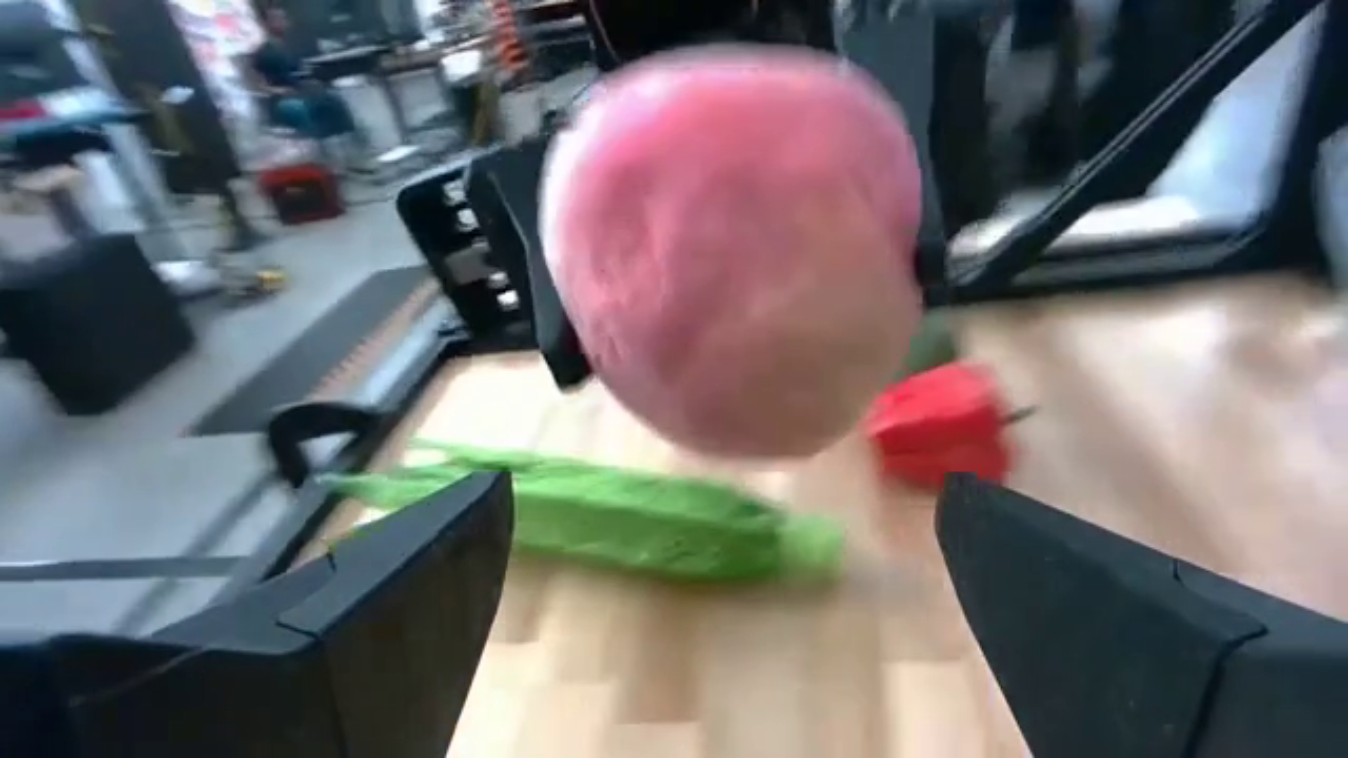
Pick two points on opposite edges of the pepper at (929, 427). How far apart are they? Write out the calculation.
True size ≈ 7.4 cm
Endpoints: (868, 436), (1006, 418)
Apparent size = √((1006 - 868)² + (436 - 418)²) = 139 px
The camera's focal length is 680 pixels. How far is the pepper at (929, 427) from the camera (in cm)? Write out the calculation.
Depth = focal length × true size / apparent size = 680 × 7.4 / 139 = 36.2 cm
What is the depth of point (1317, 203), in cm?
49.7
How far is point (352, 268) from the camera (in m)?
3.61
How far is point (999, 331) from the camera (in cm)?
53.5
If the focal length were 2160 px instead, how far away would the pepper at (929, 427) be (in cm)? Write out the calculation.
Depth = focal length × true size / apparent size = 2160 × 7.4 / 139 = 115.0 cm
